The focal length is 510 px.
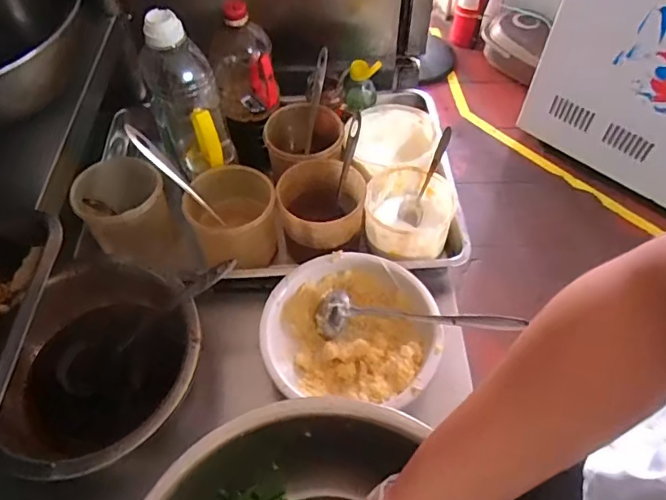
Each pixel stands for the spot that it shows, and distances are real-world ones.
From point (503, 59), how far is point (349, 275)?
2.129 meters

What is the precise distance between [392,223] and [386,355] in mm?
250

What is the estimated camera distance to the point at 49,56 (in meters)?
0.586

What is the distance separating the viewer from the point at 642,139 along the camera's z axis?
1.771m

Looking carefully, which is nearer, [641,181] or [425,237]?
[425,237]

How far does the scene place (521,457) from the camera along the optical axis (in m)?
0.392

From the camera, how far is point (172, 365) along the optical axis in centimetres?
70.7

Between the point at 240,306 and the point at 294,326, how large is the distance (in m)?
0.138

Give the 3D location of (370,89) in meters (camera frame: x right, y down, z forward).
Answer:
(0.066, -0.283, 0.887)

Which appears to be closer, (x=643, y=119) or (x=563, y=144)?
(x=643, y=119)

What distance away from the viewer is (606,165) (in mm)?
1980

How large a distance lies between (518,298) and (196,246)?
1181 millimetres

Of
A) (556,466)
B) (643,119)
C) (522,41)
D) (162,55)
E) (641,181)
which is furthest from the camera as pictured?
(522,41)

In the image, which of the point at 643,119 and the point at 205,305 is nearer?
the point at 205,305

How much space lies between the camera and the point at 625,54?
5.904 ft

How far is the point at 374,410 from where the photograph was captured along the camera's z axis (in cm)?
53.6

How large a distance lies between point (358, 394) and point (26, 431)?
0.416 metres

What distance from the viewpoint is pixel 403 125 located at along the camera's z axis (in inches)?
34.46

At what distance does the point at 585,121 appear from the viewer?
6.331 feet

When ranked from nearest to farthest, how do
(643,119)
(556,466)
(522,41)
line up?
(556,466)
(643,119)
(522,41)

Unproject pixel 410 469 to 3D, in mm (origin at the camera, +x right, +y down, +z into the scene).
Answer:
(61, 173, 402)

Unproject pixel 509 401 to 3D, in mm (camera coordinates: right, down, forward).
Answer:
(134, 115, 388)

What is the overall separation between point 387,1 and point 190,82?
564 millimetres
